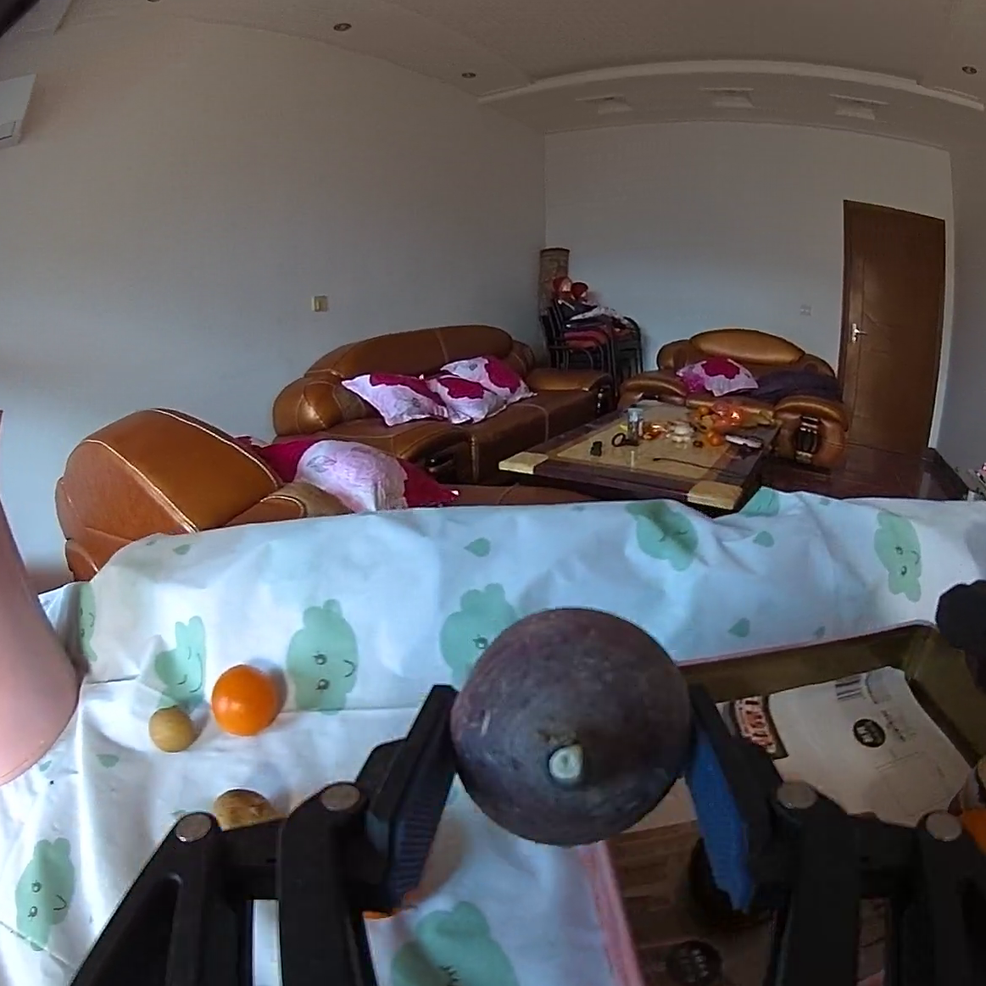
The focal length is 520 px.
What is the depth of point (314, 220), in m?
2.098
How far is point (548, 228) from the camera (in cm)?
405.0
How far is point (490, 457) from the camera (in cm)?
237.6
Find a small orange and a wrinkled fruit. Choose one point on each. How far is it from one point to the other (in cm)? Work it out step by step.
Small orange: at (245, 703), depth ≈ 21.9 cm
Wrinkled fruit: at (570, 721), depth ≈ 8.7 cm
Difference across the image ≈ 16.9 cm
Depth difference = 21.9 − 8.7 = 13.2 cm
Total distance = √(difference across the image² + depth difference²) = √(16.9² + 13.2²) = 21.4 cm
